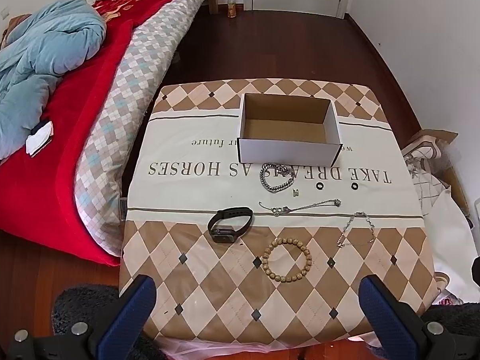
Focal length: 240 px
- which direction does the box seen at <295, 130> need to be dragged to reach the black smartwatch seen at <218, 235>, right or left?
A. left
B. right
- A
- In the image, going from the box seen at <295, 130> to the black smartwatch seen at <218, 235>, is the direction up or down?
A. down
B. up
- A
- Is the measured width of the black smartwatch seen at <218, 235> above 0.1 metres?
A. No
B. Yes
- A
